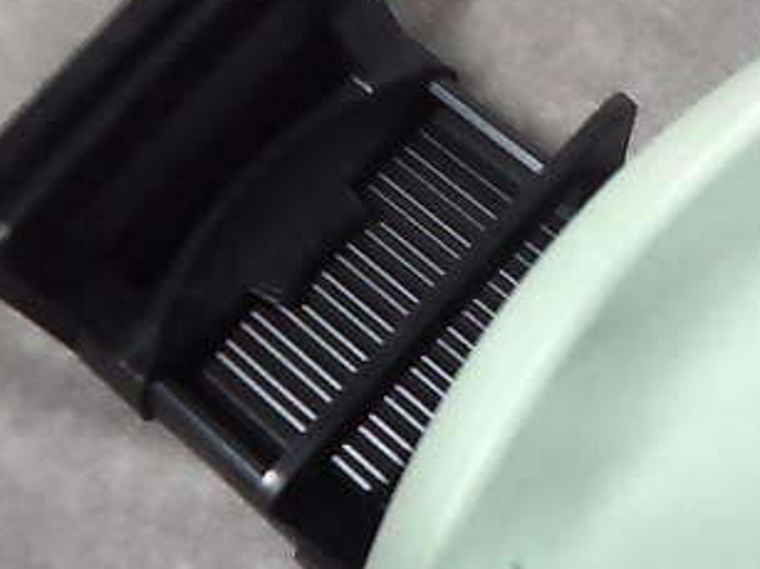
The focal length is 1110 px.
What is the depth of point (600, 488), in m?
0.16
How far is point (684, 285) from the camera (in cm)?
15.5
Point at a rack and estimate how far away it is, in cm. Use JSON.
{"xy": [228, 238], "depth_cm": 26.7}
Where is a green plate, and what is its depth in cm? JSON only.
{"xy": [748, 505], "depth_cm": 17.8}
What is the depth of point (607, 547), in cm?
16.4
